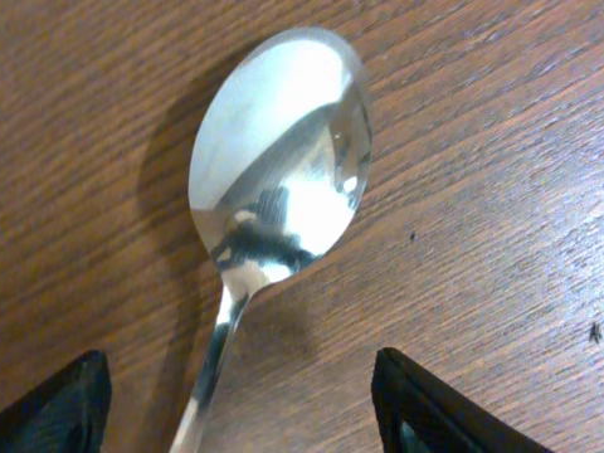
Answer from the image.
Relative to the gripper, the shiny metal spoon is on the right.
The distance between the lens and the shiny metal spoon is 3.7 inches.
